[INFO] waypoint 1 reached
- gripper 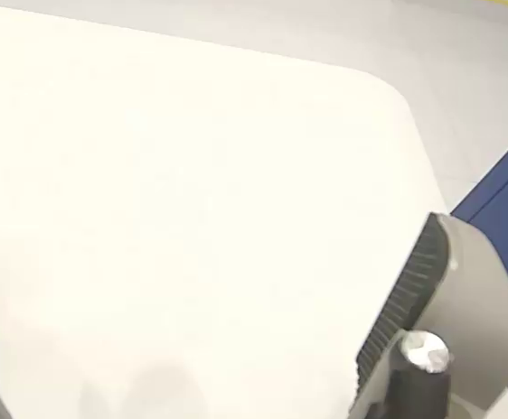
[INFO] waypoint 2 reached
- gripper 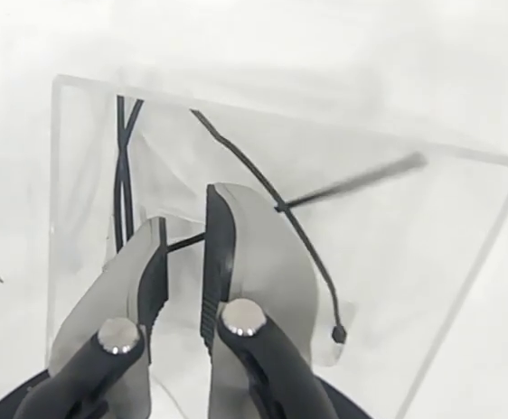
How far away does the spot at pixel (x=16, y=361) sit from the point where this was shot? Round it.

6 inches.

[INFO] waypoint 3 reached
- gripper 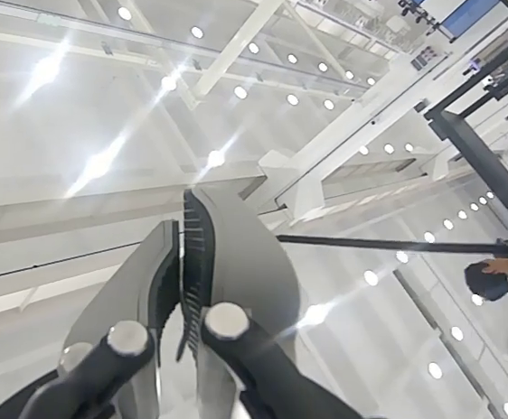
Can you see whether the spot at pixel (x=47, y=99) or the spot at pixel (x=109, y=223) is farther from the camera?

The spot at pixel (x=109, y=223).

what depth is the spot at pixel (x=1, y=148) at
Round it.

190 inches.

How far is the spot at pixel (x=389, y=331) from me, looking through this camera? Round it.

282 inches.

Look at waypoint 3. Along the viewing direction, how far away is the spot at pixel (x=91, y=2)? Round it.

233 inches.

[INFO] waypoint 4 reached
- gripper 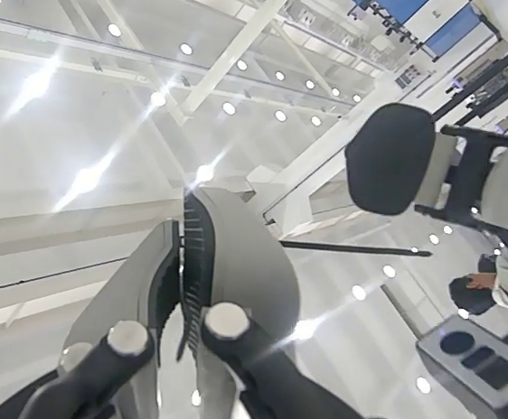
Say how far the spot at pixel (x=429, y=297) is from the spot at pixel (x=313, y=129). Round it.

135 inches.

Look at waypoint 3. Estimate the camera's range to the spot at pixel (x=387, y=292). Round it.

297 inches.

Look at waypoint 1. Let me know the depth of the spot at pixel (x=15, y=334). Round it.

8 inches.

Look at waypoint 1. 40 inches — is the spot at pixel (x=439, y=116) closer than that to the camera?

Nope.

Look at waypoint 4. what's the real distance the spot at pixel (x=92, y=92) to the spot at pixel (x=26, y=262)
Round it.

101 inches.

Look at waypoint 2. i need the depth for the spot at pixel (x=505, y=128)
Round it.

5 inches.

